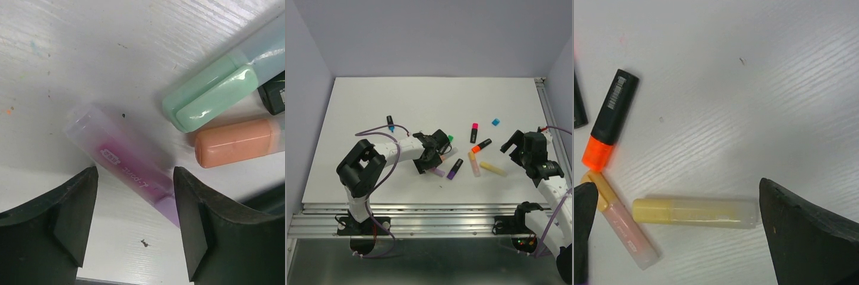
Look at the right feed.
Q: Robot, how far forward along the gripper's pointing direction is the orange cap at (597,152) from your fingertips in cm?
A: 10.1
Q: Where does the yellow pen at (696,212) sit, left or right, with respect to the gripper?
A: right
Q: Along the tool's pointing axis, how far past the tip is the yellow pen at (696,212) in cm?
A: 3.9
Q: For alignment with the orange cap at (597,152), what lateral step should the arm take in cm? Count right as positive.
A: -8.6
